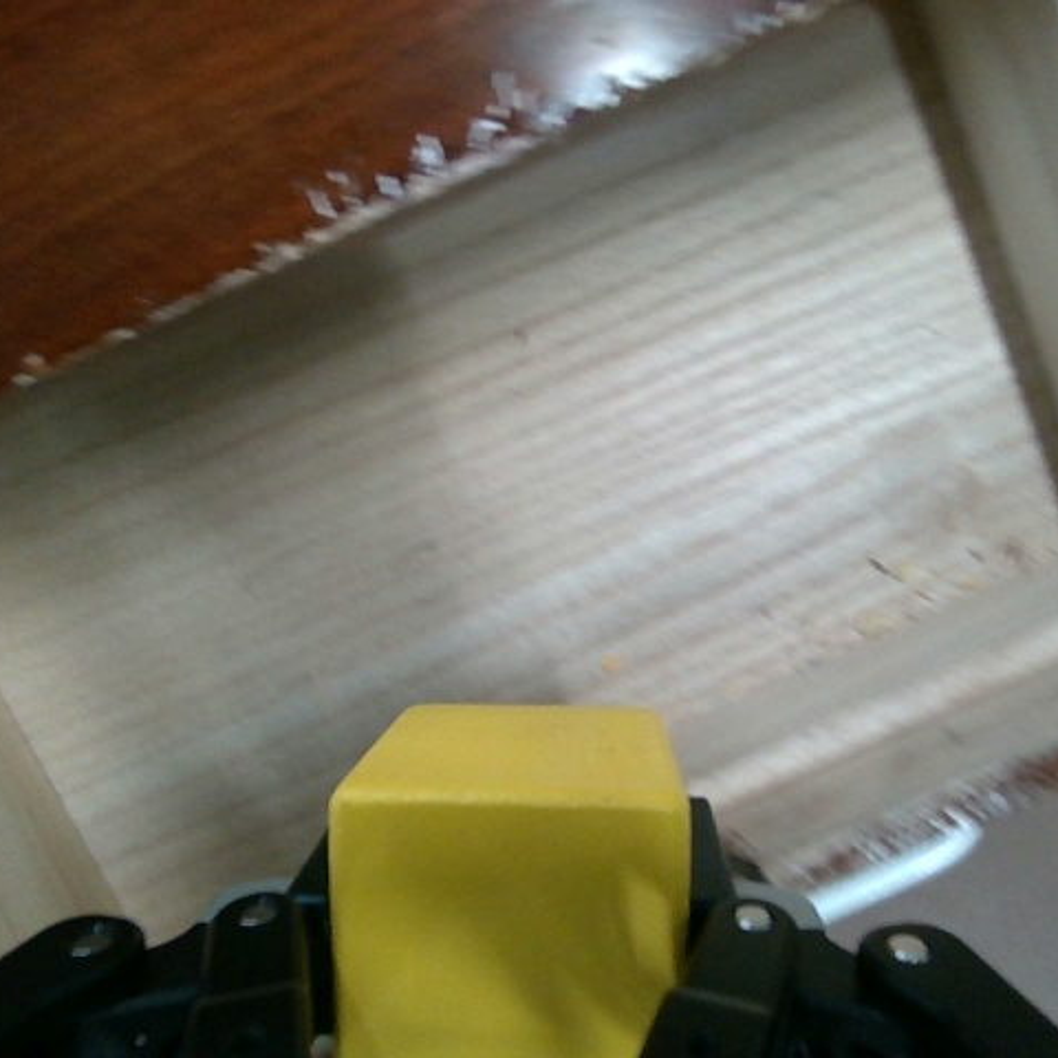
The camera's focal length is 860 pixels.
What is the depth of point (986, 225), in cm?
23.3
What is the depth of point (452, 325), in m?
0.229
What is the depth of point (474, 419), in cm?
23.3
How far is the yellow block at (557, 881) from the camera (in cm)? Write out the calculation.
True size ≈ 4.9 cm
Edge pixels: (331, 881), (688, 881)
Size in the image = 688 - 331 = 357 px
Depth = focal length · true size / size in the image = 860 · 4.9 / 357 = 11.8 cm
